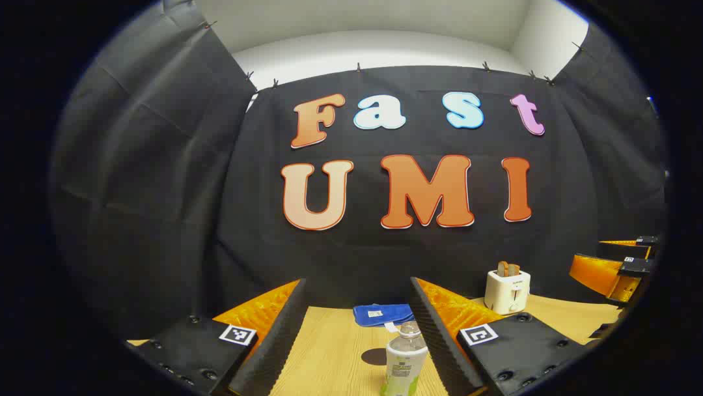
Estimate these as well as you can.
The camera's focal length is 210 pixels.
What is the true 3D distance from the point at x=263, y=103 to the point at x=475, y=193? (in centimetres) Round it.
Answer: 134 centimetres
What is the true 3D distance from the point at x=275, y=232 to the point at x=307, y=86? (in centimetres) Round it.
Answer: 106 centimetres
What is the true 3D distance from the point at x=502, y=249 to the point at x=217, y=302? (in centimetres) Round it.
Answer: 124 centimetres
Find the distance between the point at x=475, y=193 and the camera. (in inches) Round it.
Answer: 28 inches
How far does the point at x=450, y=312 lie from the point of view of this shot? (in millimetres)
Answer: 91 millimetres
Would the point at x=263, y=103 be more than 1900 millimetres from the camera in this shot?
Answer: no
